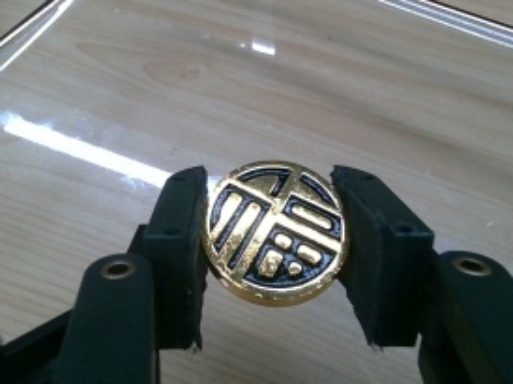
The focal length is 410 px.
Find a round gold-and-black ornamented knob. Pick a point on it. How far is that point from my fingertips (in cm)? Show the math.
Where the fingertips would meet: at (265, 192), depth ≈ 11.2 cm
Round gold-and-black ornamented knob: at (274, 223), depth ≈ 8.9 cm
Forward = object depth - fingertip depth = 8.9 - 11.2 = -2.3 cm
Right of the fingertips ≈ 0.0 cm
Down from the fingertips ≈ 0.6 cm
Straight-line distance = sqrt(forward^2 + right^2 + down^2) = sqrt((-2.3)^2 + 0.0^2 + 0.6^2) = 2.4 cm
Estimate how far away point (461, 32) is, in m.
0.223
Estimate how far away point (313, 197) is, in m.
0.091
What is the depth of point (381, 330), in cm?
7.6
